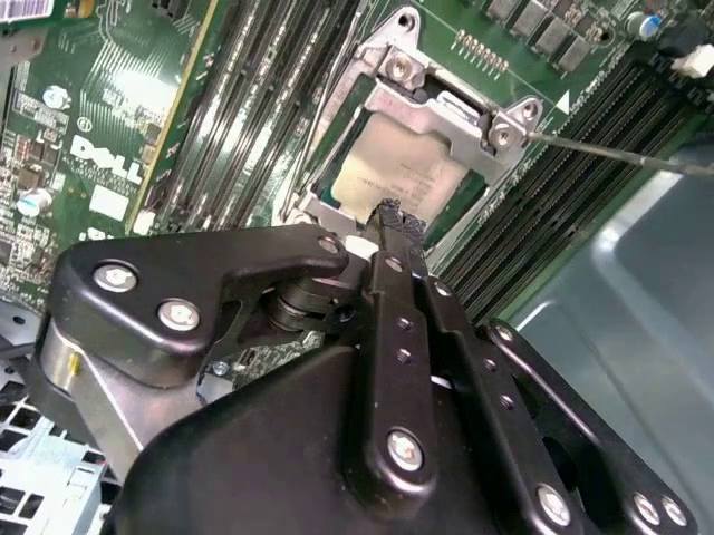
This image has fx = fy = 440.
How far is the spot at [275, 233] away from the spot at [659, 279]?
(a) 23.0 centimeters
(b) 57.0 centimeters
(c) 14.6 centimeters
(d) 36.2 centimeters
c

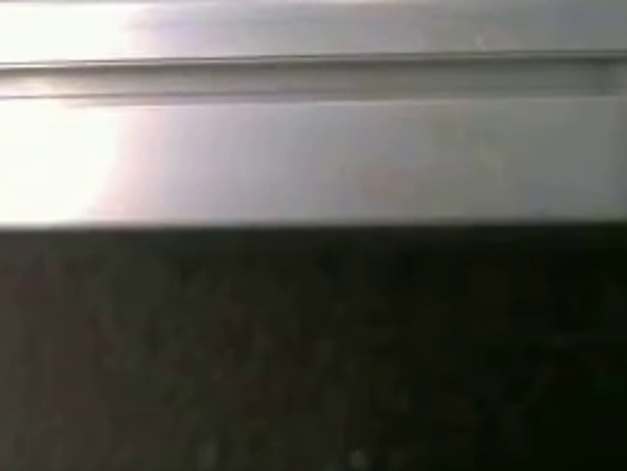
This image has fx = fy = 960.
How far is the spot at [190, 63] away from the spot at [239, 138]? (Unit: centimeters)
2.0 centimeters

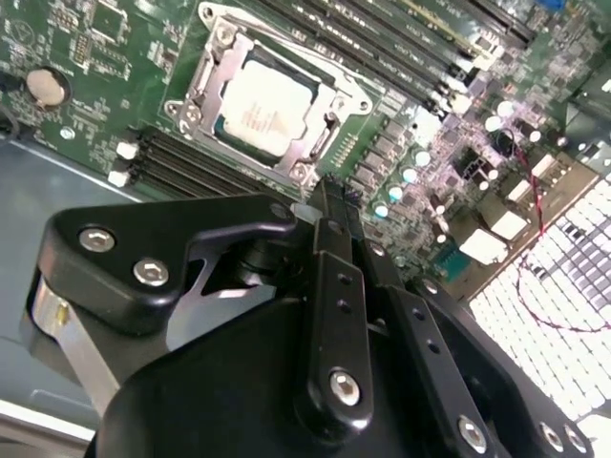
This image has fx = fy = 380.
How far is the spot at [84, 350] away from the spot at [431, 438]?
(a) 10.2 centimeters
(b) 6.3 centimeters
b

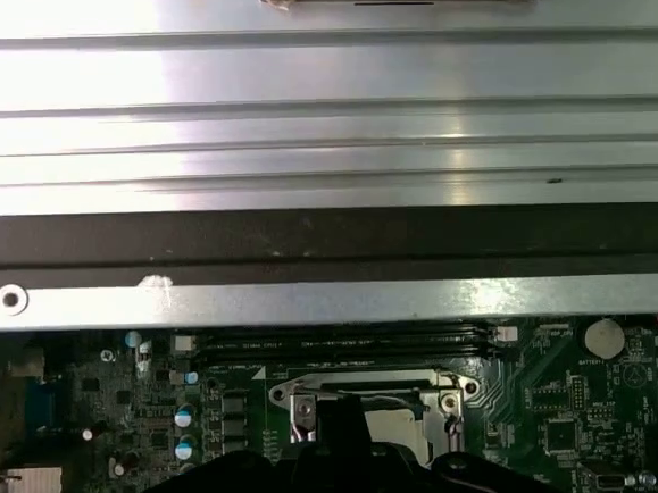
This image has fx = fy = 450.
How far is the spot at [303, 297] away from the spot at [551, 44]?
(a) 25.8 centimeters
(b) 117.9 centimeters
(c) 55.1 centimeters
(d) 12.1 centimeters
a

